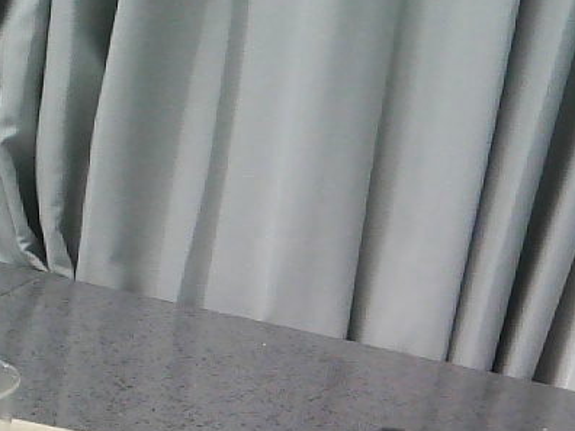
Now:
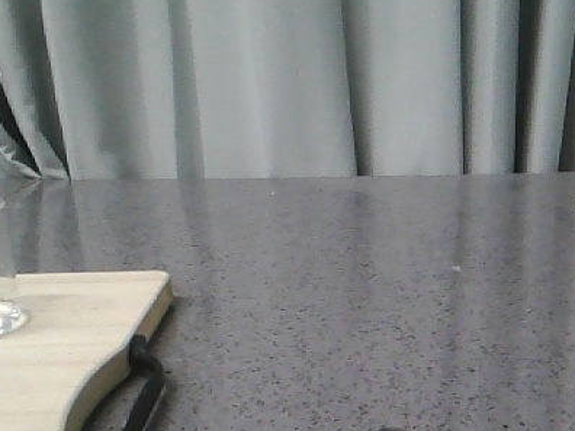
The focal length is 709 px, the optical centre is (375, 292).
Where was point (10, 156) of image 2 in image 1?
[25, 246]
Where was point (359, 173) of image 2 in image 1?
[349, 337]
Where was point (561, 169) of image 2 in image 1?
[535, 379]
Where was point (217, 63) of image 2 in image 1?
[242, 207]
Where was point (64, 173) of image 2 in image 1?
[70, 273]
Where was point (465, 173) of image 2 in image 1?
[447, 361]
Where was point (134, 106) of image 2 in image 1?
[155, 227]
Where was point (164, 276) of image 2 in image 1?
out of view
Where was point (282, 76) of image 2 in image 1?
[300, 236]
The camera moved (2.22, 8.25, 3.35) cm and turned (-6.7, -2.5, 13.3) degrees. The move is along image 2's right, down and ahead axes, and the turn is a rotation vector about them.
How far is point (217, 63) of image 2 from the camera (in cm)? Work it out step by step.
Same point in image 1: (242, 207)
Lens distortion: small
Without the rotation = (242, 207) rotated by (6.7, 2.5, -13.3) degrees = (246, 153)
Shift in y = 153 - 63 = 90 px
Pixels from centre = 153 - 292 = -139 px
Depth = (focal length × move down - pixels from centre × move ahead) / shift = (709 × 8.25 - (-139) × 3.35) / 90 = (5849.25 - (-465.65)) / 90 = 6314.9 / 90 = 70.2 cm
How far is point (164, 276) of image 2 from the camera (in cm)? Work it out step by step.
Same point in image 1: out of view, so can't triangulate
Estimated depth ≈ 41.6 cm
